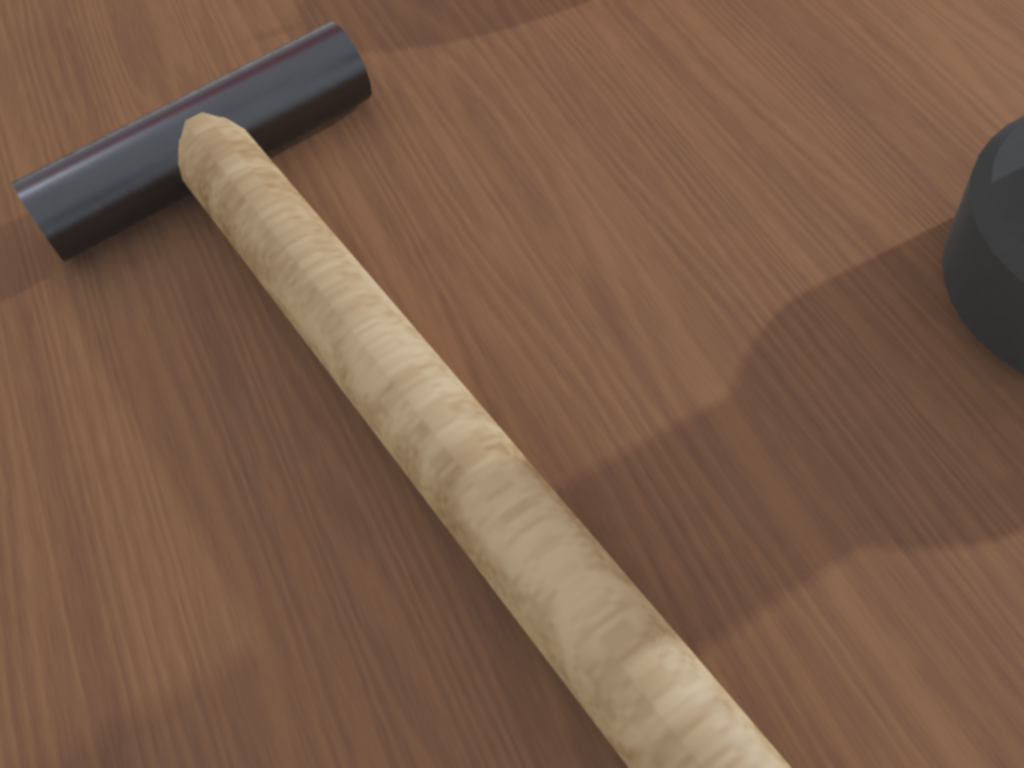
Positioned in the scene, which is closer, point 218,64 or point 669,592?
point 669,592

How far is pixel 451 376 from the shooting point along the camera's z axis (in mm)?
247

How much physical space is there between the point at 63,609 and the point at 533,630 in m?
0.118

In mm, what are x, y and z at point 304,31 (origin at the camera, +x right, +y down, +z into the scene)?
(-75, -128, 364)

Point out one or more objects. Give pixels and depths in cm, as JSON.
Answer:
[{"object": "hammer", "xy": [401, 389], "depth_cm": 24.0}]

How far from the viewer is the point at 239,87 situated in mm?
308

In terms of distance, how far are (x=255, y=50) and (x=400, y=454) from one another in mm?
194

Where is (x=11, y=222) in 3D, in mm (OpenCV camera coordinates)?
(-161, -52, 323)

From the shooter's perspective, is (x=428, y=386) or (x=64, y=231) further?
(x=64, y=231)

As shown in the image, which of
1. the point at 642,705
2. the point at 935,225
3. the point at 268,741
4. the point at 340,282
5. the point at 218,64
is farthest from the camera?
the point at 218,64

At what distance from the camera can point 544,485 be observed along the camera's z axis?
227mm

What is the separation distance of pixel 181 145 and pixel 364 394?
111 mm

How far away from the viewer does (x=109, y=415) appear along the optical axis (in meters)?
0.276

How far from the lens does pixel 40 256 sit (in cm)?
31.3

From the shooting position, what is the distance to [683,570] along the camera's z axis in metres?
0.234

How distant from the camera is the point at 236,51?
0.361 metres

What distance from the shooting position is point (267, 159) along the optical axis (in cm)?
29.8

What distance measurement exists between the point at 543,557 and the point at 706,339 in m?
0.088
